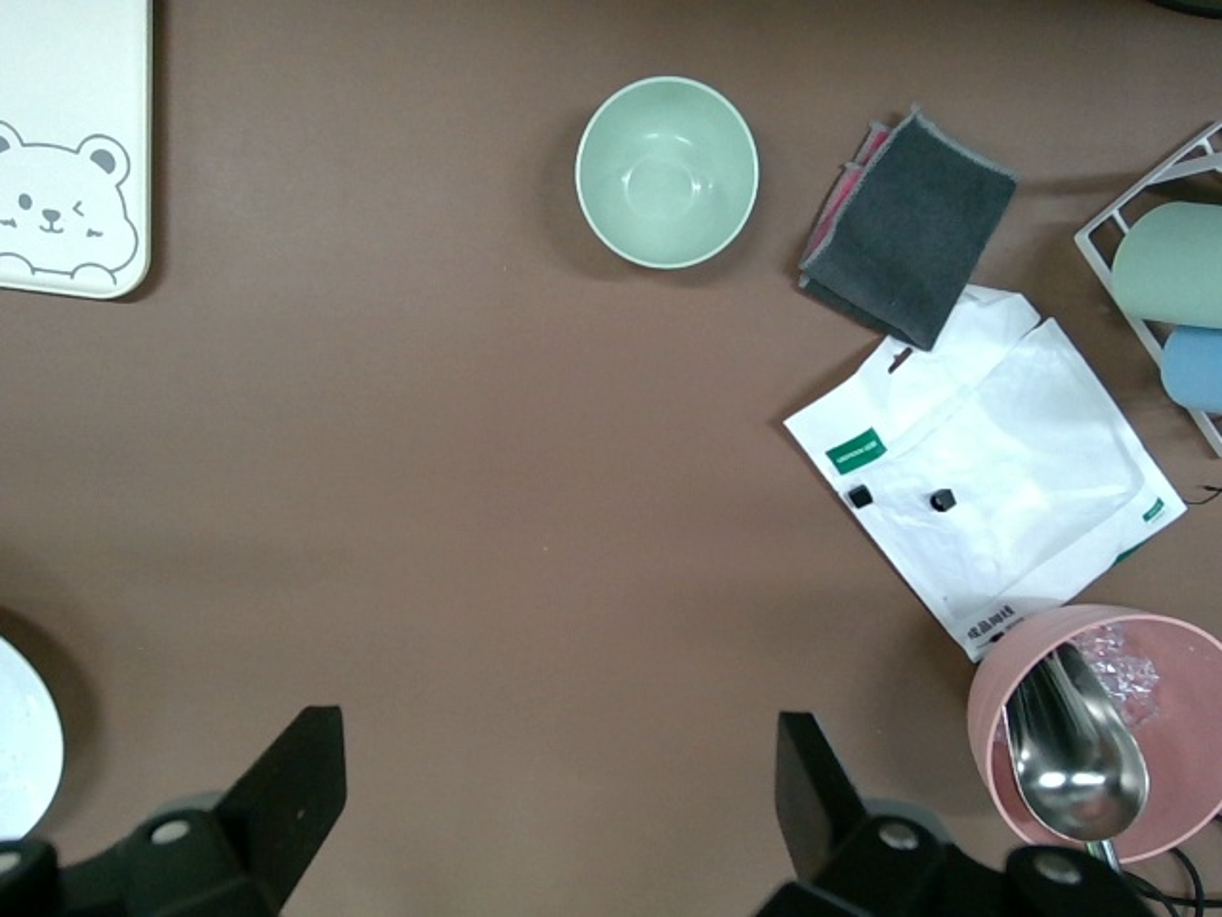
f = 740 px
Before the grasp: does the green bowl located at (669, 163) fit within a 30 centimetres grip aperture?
Yes.
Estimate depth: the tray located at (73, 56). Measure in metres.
About 0.500 metres from the camera.
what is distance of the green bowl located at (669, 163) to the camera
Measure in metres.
Depth: 0.519 metres.
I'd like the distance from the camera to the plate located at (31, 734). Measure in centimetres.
Approximately 56.1 centimetres.
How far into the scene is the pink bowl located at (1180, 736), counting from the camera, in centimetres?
Estimated at 57.7 centimetres.
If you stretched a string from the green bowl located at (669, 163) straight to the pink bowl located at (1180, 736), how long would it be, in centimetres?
roughly 59.3 centimetres
